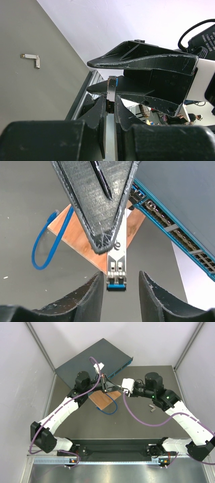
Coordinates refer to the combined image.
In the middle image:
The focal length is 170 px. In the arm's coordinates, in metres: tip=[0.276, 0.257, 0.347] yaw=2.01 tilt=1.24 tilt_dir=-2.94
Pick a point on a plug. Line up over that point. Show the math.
Plug: at (117, 263)
Where the gripper would land: (43, 292)
Offset right in the image ≈ -0.022 m (as if seen from straight overhead; perspective puts the point's pixel right of the landing spot)
Offset up in the image ≈ 0.003 m
Image right, in the arm's axes = (cos(yaw), sin(yaw)) = (cos(2.01), sin(2.01)) = (-0.425, 0.905)
Image up, in the arm's axes = (-sin(yaw), cos(yaw)) = (-0.905, -0.425)
Move = offset right × image right + offset up × image up = -0.022 × (-0.425, 0.905) + 0.003 × (-0.905, -0.425) = (0.007, -0.021) m
Target = tip + move = (0.276, 0.257) + (0.007, -0.021) = (0.283, 0.236) m
Distance to move = √(0.007² + (-0.021)²) = 0.022 m
Lined up already (within 0.02 m)? 0.022 ≥ 0.02, so no
